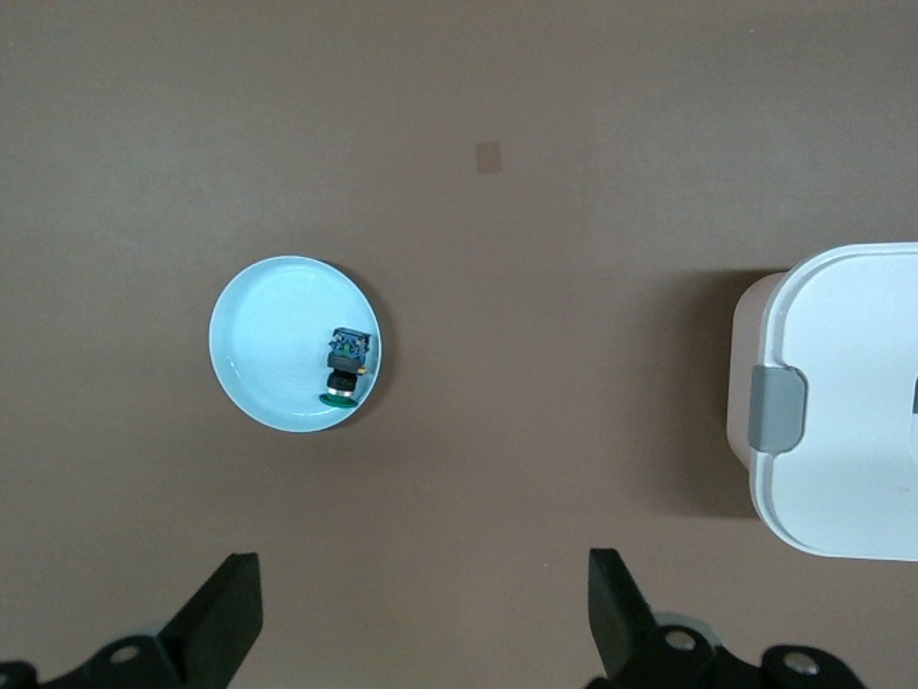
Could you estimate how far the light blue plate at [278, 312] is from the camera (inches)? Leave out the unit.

23.1

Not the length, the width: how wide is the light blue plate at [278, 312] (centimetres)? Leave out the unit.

18.2

